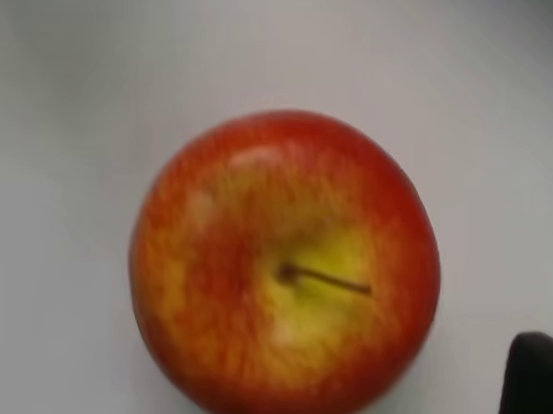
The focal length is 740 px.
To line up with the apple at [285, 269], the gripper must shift right.
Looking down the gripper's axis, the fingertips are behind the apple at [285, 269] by 5.3 centimetres.
